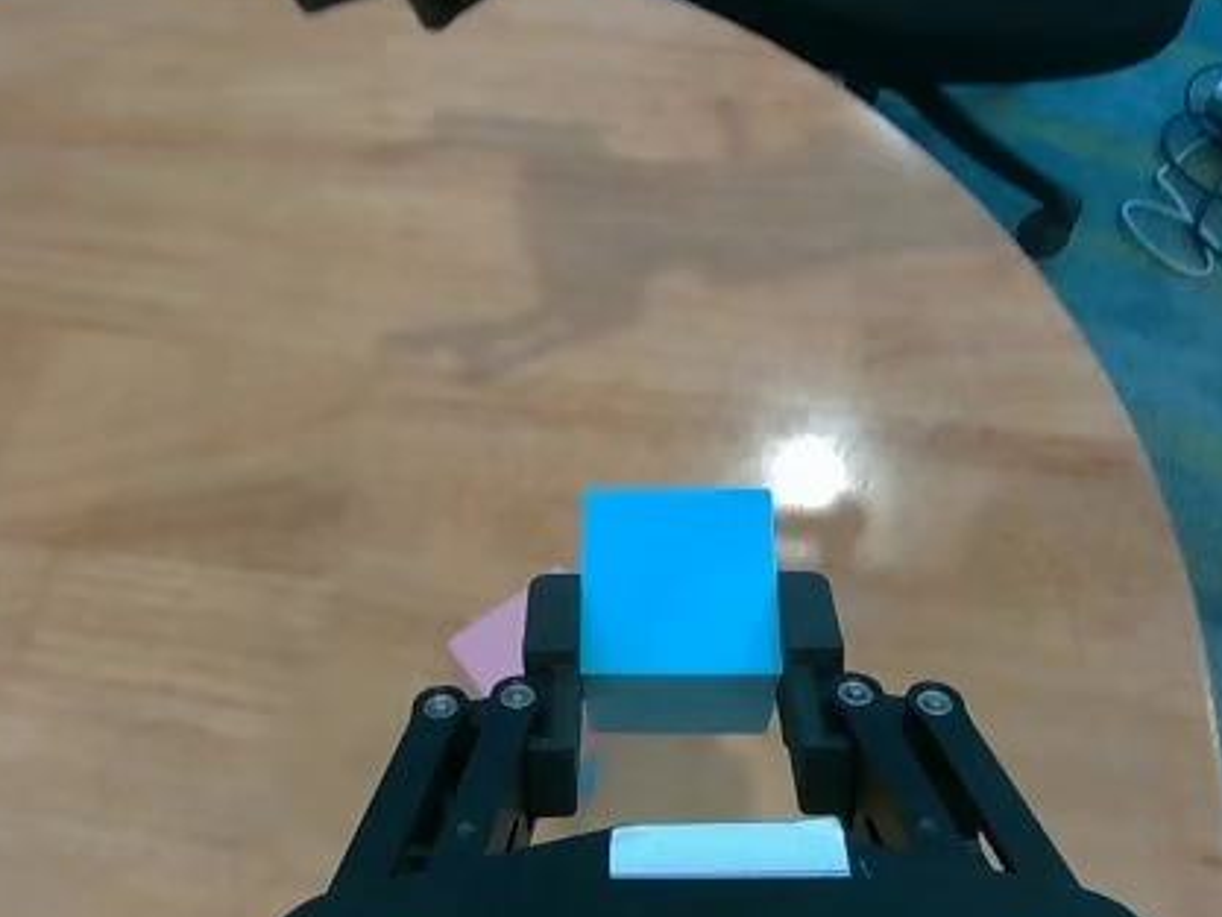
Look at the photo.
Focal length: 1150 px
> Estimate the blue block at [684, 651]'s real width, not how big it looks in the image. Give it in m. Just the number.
0.03
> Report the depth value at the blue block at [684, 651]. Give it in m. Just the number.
0.17
